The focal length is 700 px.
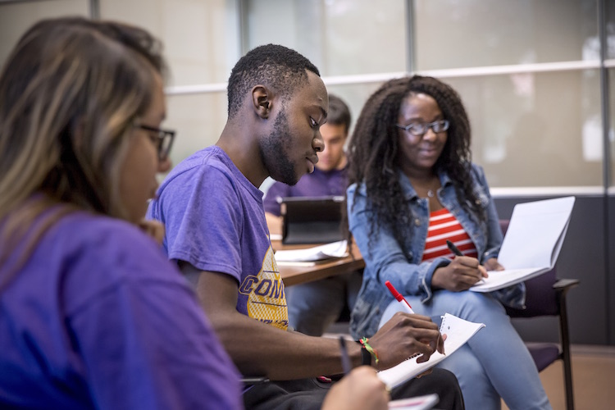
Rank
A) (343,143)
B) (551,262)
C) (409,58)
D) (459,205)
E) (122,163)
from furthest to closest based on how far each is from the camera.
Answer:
(409,58), (343,143), (459,205), (551,262), (122,163)

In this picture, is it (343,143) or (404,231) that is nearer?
(404,231)

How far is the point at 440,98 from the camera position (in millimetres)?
2633

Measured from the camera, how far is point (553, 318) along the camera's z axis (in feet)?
14.0

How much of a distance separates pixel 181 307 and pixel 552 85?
411cm

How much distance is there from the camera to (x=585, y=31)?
425 cm

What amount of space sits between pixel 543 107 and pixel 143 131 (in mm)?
4009

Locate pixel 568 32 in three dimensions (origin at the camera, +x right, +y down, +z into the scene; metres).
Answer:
(1.61, -1.07, 4.29)

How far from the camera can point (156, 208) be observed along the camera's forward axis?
1.39 m

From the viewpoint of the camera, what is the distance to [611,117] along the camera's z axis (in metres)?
4.22

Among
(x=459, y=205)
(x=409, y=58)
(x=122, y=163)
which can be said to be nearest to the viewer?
(x=122, y=163)

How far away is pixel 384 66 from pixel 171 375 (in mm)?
4270

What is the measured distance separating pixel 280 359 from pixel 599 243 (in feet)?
11.1

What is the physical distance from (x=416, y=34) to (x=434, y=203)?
2404mm

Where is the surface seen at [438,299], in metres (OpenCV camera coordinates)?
(0.41, 0.30, 2.20)

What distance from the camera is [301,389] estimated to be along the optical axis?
1.53m

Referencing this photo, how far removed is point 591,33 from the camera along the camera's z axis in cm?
423

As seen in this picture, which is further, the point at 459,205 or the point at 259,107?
the point at 459,205

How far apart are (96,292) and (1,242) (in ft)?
0.42

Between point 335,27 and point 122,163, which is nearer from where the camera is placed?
point 122,163

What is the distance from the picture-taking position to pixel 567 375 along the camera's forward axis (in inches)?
103

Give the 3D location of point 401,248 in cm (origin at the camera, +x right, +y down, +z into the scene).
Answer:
(33, 15, 242)

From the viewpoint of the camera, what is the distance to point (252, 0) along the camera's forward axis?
5031 millimetres
